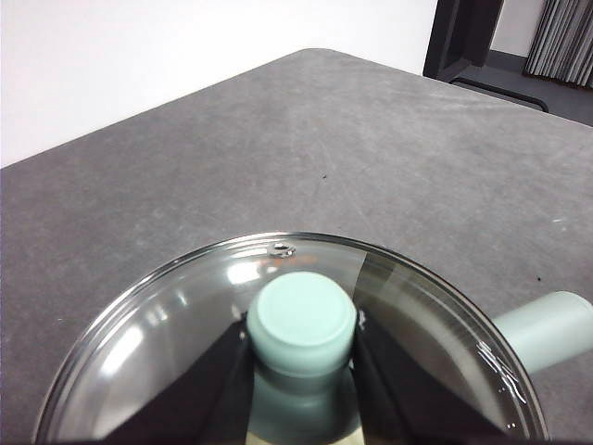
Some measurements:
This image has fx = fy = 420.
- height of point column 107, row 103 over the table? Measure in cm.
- 2.7 centimeters
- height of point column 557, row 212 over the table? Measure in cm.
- 0.0 centimeters
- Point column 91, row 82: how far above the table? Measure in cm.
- 5.8 centimeters
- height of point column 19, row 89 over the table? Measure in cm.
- 7.4 centimeters
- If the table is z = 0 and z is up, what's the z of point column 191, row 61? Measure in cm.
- 4.5 centimeters
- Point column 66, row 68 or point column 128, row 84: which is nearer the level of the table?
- point column 128, row 84
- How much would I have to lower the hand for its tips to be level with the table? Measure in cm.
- 17.8 centimeters
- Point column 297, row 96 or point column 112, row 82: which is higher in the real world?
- point column 112, row 82
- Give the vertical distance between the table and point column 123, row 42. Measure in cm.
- 9.3 centimeters
